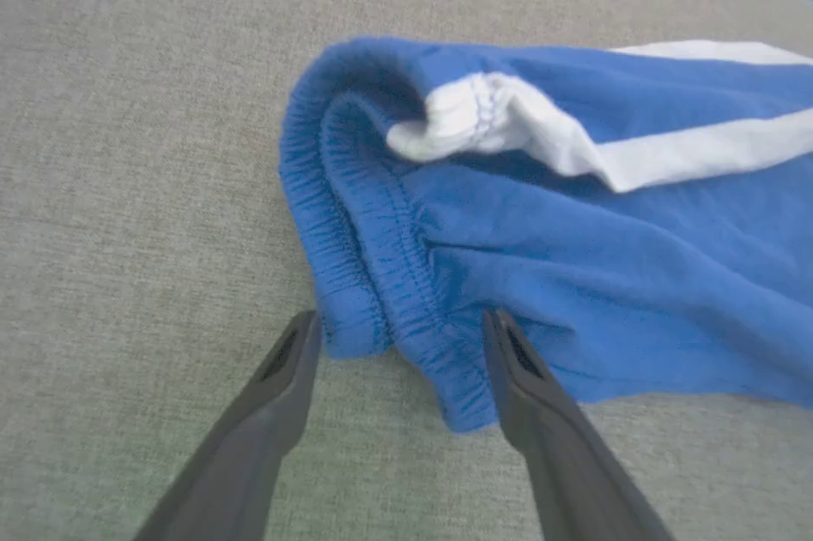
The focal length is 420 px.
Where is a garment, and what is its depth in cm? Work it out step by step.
Pixel: (667, 194)
Endpoints: (608, 51), (608, 397)
Apparent size = 397 - 51 = 346 px
Physical size: about 11.9 cm
Depth = focal length * physical size / apparent size = 420 * 11.9 / 346 = 14.4 cm
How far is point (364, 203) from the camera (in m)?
0.122
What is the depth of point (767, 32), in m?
0.212
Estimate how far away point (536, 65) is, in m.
0.128
